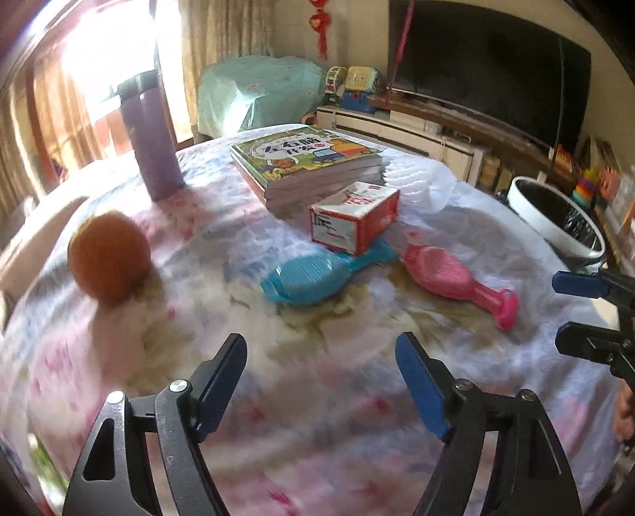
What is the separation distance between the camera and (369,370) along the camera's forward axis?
15.3 centimetres

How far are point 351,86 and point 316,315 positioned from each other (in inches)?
69.06

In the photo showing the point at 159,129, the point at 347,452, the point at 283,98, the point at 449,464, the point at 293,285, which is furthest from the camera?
the point at 283,98

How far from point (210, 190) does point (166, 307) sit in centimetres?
21.2

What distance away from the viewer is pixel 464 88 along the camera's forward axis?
897mm

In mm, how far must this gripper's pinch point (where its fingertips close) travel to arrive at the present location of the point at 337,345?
41

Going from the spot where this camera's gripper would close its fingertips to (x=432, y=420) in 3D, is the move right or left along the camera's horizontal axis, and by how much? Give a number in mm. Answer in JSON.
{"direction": "right", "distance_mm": 39}

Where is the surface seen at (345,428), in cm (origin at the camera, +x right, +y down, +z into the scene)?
(1.5, 9.3, 12.9)

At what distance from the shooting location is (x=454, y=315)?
17.6cm

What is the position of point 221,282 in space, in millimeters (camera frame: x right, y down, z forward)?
(-88, 8, 211)

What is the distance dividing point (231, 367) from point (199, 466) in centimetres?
5.3

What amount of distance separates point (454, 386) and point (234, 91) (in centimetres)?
200.8

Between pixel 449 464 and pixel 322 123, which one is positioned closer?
pixel 449 464

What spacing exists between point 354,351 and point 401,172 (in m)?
0.18

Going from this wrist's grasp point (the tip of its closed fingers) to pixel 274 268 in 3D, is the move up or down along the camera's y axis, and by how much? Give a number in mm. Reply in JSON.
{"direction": "up", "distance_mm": 39}

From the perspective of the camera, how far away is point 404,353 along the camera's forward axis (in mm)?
107

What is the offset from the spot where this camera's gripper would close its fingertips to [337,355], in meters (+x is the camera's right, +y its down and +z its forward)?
(0.012, 0.021, 0.031)

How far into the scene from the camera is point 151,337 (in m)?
0.17

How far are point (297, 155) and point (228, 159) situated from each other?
0.17 meters

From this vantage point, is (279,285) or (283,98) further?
(283,98)

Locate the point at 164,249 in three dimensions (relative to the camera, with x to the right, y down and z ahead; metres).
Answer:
(-0.183, -0.028, 0.250)

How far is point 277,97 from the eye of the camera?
4.529 feet

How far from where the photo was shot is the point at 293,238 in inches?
9.70

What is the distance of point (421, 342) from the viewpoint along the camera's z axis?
0.537ft

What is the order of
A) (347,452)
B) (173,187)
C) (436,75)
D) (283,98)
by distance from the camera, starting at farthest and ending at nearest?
1. (283,98)
2. (436,75)
3. (173,187)
4. (347,452)

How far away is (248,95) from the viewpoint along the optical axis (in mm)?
1339

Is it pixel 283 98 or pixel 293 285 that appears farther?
pixel 283 98
